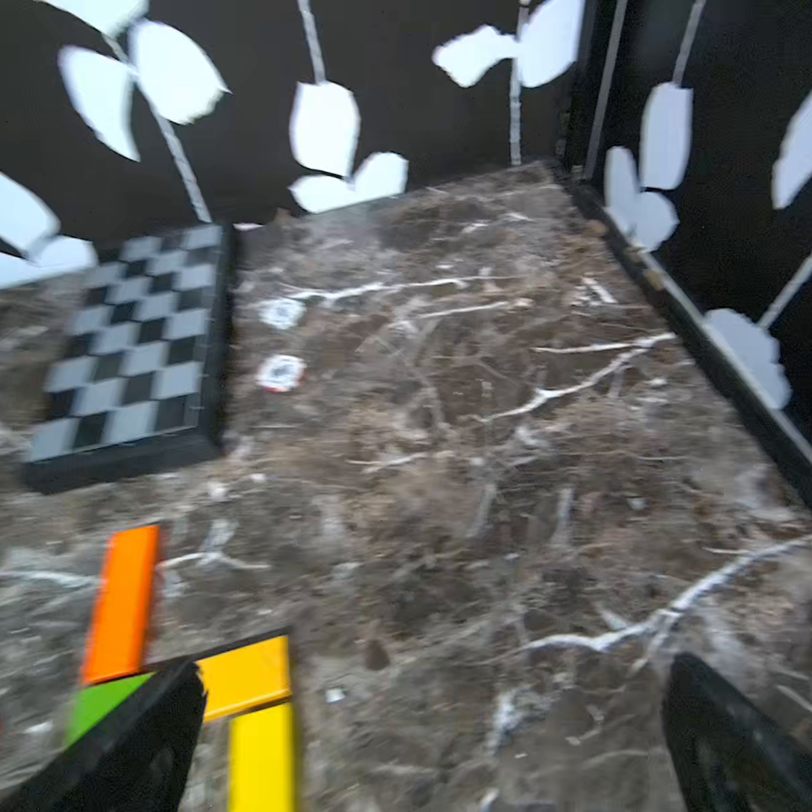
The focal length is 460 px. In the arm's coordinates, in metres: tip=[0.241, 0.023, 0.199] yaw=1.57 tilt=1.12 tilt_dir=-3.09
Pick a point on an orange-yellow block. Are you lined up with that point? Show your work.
Orange-yellow block: pixel (243, 674)
Where the gripper would land, going straight down: (465, 742)
Gap right in the picture ≈ -0.122 m
Gap up in the picture ≈ 0.029 m
Picture right, in the arm's axes = (cos(yaw), sin(yaw)) = (cos(1.57), sin(1.57)) = (0.001, 1.000)
Picture up, in the arm's axes = (-sin(yaw), cos(yaw)) = (-1.000, 0.001)
Move = gap right × picture right + gap up × picture up = -0.122 × (0.001, 1.000) + 0.029 × (-1.000, 0.001) = (-0.029, -0.122) m
New position = tip + move = (0.241, 0.023) + (-0.029, -0.122) = (0.212, -0.099) m
Distance to move = √((-0.029)² + (-0.122)²) = 0.125 m
Lined up (within 0.02 m)? 0.125 ≥ 0.02, so no
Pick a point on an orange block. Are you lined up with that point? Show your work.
Orange block: pixel (117, 635)
Where the gripper would land, going straight down: (465, 742)
Gap right in the picture ≈ -0.205 m
Gap up in the picture ≈ 0.049 m
Picture right, in the arm's axes = (cos(yaw), sin(yaw)) = (cos(1.57), sin(1.57)) = (0.001, 1.000)
Picture up, in the arm's axes = (-sin(yaw), cos(yaw)) = (-1.000, 0.001)
Move = gap right × picture right + gap up × picture up = -0.205 × (0.001, 1.000) + 0.049 × (-1.000, 0.001) = (-0.049, -0.205) m
New position = tip + move = (0.241, 0.023) + (-0.049, -0.205) = (0.192, -0.182) m
Distance to move = √((-0.049)² + (-0.205)²) = 0.211 m
Lined up (within 0.02 m)? 0.211 ≥ 0.02, so no
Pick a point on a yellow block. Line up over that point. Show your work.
Yellow block: pixel (262, 739)
Where the gripper would land, going straight down: (465, 742)
Gap right in the picture ≈ -0.110 m
Gap up in the picture ≈ 0.001 m
Picture right, in the arm's axes = (cos(yaw), sin(yaw)) = (cos(1.57), sin(1.57)) = (0.001, 1.000)
Picture up, in the arm's axes = (-sin(yaw), cos(yaw)) = (-1.000, 0.001)
Move = gap right × picture right + gap up × picture up = -0.110 × (0.001, 1.000) + 0.001 × (-1.000, 0.001) = (-0.001, -0.110) m
New position = tip + move = (0.241, 0.023) + (-0.001, -0.110) = (0.240, -0.087) m
Distance to move = √((-0.001)² + (-0.110)²) = 0.110 m
Lined up to begin with (within 0.02 m)? 0.110 ≥ 0.02, so no
